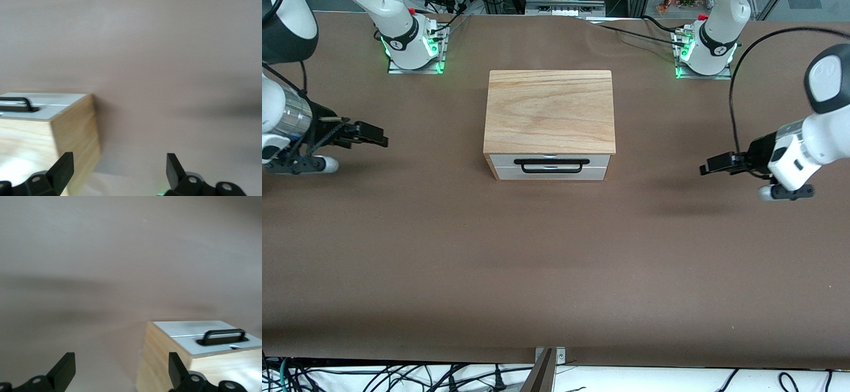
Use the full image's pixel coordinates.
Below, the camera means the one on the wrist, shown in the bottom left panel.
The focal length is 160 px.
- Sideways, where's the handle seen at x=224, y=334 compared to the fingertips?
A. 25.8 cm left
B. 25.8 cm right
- B
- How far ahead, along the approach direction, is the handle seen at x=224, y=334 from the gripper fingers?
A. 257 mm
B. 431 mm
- A
